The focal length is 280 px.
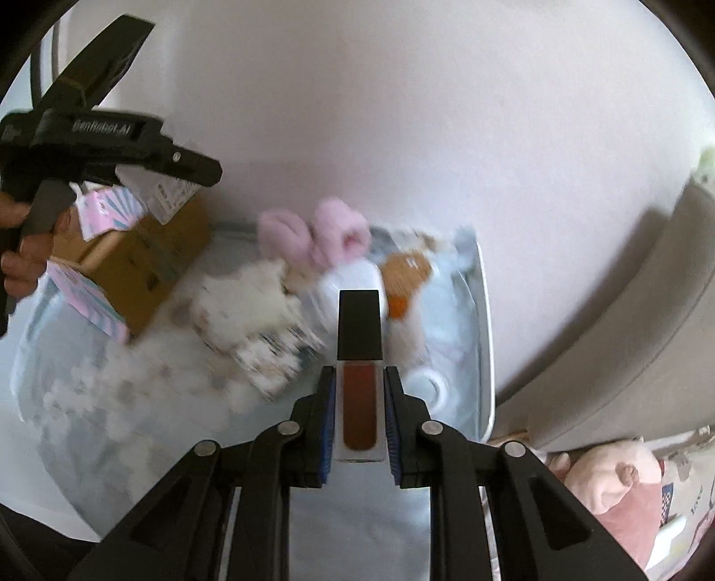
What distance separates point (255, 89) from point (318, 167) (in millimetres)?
113

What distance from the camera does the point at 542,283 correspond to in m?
0.276

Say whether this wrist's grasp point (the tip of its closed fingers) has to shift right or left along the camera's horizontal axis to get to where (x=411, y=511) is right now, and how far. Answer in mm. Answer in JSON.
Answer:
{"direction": "right", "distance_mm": 36}

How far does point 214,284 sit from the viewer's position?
0.204 meters

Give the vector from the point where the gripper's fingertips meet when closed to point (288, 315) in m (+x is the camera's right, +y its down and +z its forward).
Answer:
(-0.052, -0.025, 0.079)

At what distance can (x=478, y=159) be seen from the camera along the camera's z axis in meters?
0.208

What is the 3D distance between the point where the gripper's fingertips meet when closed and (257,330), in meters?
0.105

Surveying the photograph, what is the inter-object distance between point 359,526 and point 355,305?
14.1 cm

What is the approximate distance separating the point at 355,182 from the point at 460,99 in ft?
0.435

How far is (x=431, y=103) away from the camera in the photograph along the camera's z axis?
0.184m

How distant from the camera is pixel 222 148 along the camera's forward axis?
0.847ft

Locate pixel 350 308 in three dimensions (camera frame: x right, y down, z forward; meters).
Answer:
(-0.002, 0.004, 0.132)

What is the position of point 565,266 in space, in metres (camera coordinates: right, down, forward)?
(0.244, -0.039, 0.248)

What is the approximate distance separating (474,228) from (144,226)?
338 millimetres

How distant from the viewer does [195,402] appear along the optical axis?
18.5 cm

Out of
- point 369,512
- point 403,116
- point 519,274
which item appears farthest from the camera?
point 519,274

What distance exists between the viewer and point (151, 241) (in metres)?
0.225

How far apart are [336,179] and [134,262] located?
0.224m

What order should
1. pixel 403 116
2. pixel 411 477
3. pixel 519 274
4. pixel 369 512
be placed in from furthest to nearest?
pixel 519 274, pixel 403 116, pixel 369 512, pixel 411 477

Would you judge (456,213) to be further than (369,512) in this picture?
Yes

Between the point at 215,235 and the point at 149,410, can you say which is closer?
the point at 149,410

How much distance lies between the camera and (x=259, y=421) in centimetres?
17.7

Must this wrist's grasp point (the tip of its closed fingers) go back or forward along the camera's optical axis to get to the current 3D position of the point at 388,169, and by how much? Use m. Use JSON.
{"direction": "forward", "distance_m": 0.111}

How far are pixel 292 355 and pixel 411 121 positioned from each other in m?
0.219

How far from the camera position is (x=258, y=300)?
206mm

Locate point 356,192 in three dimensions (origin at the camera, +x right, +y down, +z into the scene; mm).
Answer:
(2, -110, 267)

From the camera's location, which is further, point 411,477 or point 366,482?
point 366,482
